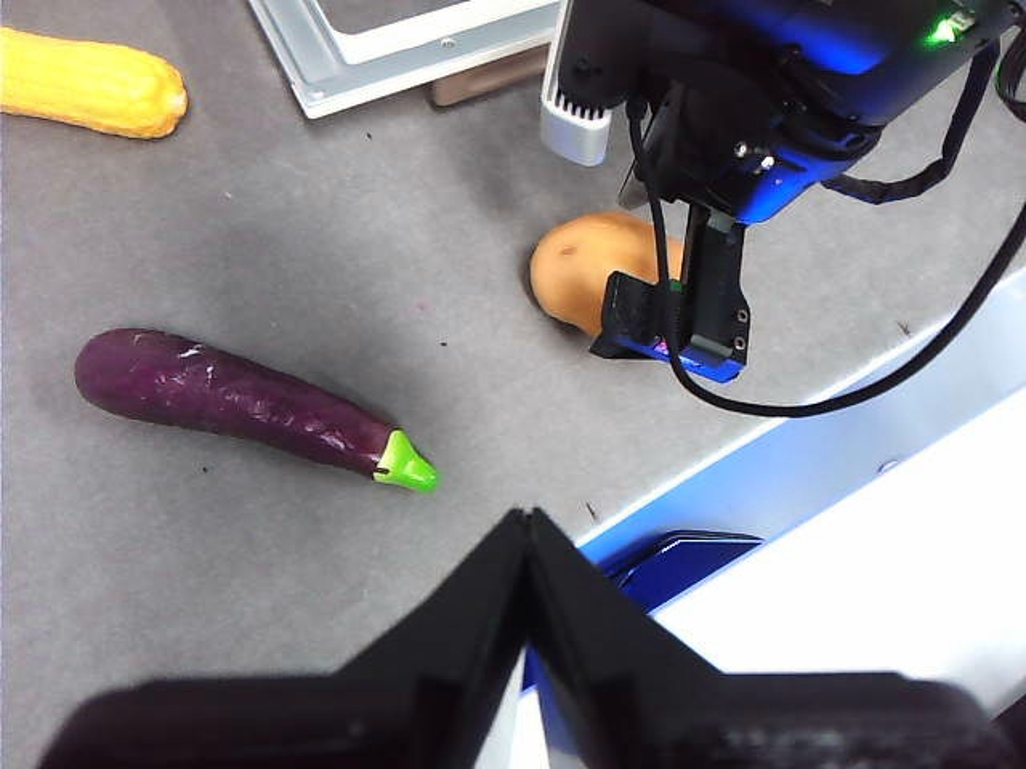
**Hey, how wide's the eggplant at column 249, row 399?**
About 0.033 m

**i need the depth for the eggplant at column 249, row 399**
About 0.319 m

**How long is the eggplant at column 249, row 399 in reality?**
About 0.153 m

